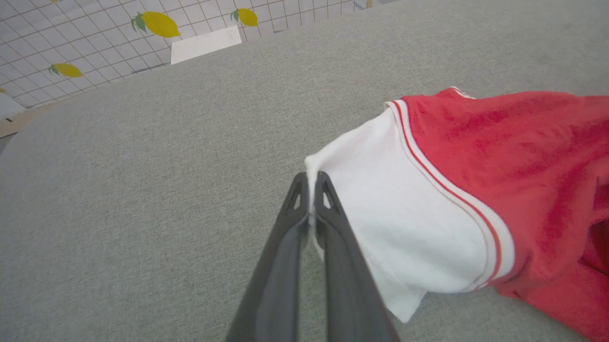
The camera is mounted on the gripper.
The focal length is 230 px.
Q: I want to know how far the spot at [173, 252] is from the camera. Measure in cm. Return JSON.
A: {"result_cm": 18}
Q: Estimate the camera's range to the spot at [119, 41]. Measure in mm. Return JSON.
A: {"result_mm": 684}
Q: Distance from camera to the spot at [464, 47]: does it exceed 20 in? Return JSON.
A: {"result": false}
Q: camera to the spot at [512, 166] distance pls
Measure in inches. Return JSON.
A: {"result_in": 7}
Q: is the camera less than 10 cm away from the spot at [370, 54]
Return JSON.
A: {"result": false}
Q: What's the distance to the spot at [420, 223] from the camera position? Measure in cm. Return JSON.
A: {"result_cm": 14}
